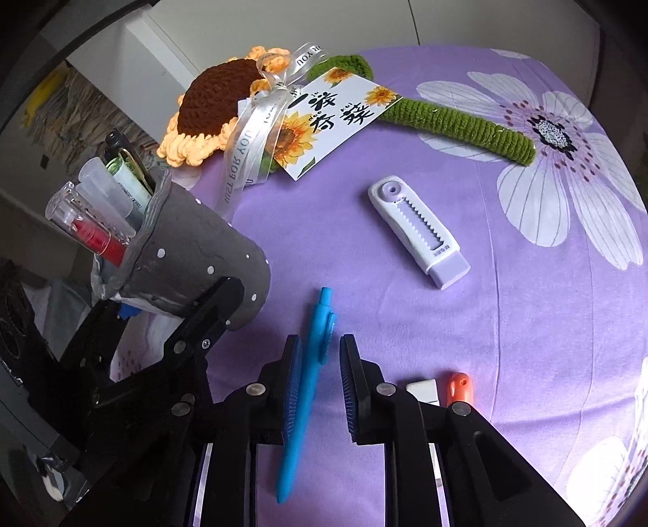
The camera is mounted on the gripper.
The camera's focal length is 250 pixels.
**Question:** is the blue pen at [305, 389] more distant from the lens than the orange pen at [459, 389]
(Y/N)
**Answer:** Y.

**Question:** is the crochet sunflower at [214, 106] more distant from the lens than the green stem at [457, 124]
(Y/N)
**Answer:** Y.

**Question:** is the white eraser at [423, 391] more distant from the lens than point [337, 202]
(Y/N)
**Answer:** N.

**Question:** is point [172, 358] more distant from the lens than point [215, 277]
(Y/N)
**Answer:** N.

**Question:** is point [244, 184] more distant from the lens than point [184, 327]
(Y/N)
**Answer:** Y.

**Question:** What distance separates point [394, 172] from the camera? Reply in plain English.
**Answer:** Roughly 16.4 cm.

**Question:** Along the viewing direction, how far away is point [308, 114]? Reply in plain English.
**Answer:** The camera is 17.8 cm from point [308, 114].

